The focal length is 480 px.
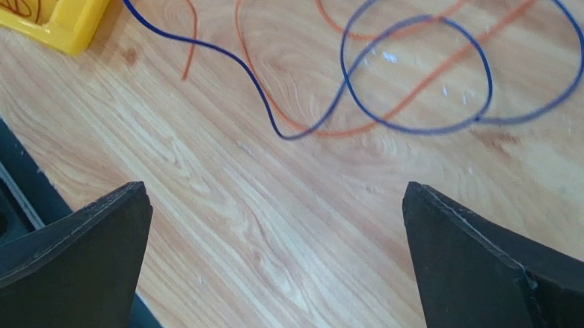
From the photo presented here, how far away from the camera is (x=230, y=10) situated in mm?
330

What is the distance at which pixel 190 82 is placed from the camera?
0.331 meters

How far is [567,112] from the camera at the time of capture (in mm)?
232

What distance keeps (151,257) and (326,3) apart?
0.648 ft

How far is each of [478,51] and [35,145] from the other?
13.22 inches

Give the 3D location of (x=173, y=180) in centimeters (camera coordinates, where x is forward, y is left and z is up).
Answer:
(31.9, 7.9, -1.1)

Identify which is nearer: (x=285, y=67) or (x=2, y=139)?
(x=285, y=67)

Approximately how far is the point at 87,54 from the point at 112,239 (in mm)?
309

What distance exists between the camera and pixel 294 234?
0.276 m

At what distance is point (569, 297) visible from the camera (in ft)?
0.220

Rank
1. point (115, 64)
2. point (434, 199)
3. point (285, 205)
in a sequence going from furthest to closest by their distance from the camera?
1. point (115, 64)
2. point (285, 205)
3. point (434, 199)

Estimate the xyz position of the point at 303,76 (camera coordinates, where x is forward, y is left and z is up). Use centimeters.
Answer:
(29.5, -0.7, 5.4)

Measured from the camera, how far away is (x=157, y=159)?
328mm

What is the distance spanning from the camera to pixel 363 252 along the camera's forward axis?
10.16 inches

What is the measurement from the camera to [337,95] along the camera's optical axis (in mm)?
283

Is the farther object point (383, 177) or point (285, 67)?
point (285, 67)

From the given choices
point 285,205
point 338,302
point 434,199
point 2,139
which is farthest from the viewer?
point 2,139

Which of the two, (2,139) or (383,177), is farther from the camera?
(2,139)

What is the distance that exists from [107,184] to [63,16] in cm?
12.6

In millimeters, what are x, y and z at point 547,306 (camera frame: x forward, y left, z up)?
(72, -37, -21)

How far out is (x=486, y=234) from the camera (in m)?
0.103

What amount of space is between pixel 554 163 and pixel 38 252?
22.1cm

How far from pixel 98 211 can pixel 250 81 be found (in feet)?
0.676
